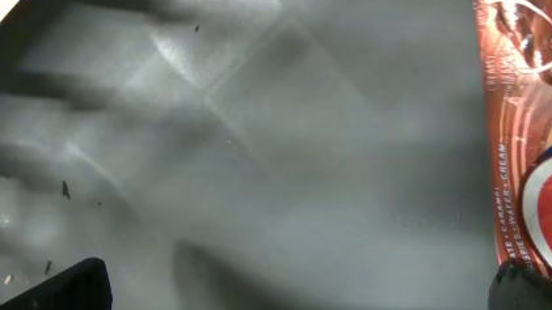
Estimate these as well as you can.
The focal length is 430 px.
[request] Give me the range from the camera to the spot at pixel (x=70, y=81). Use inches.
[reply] About 5 in from the camera.
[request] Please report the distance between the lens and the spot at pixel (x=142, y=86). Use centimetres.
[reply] Somewhere near 12 cm.
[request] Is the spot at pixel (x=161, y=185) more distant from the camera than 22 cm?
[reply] no
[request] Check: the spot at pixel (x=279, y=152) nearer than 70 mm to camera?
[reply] no
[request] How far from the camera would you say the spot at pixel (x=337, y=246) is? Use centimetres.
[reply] 12 cm from the camera.
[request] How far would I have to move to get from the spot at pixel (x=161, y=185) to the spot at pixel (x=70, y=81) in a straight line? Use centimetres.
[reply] I'd say 4 cm.
